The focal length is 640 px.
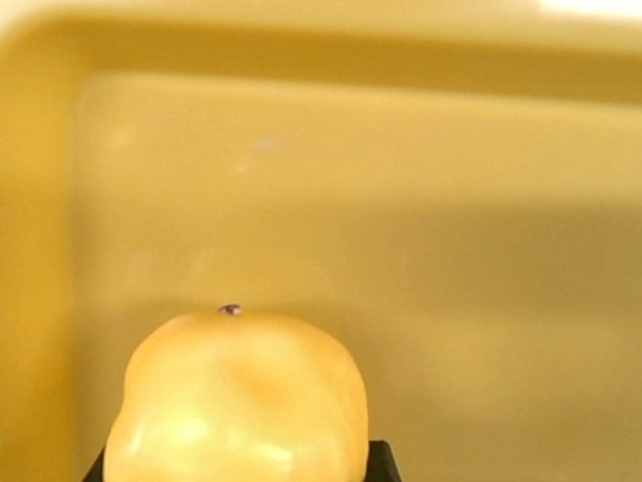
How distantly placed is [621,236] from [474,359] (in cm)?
5.2

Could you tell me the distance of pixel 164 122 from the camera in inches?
6.47

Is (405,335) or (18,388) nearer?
(18,388)

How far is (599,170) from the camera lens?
0.573 feet

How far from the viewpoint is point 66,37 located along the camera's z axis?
0.146 m

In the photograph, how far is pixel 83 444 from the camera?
0.179 meters

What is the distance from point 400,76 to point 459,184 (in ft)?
0.108

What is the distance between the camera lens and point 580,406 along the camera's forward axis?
0.188m

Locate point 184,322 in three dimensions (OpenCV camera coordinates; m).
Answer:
(-0.031, 0.019, 0.143)

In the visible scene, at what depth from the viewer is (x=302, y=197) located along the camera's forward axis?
0.171 meters

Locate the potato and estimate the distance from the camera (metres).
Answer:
(238, 459), 0.126 metres

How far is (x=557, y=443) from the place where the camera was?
0.190 metres

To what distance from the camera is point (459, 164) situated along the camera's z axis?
17.2 centimetres

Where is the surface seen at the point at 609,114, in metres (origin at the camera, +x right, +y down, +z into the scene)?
(0.076, -0.033, 0.172)

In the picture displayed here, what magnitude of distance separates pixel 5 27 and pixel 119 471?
0.323 feet

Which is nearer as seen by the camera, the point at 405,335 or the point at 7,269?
the point at 7,269

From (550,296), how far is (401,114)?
66 millimetres
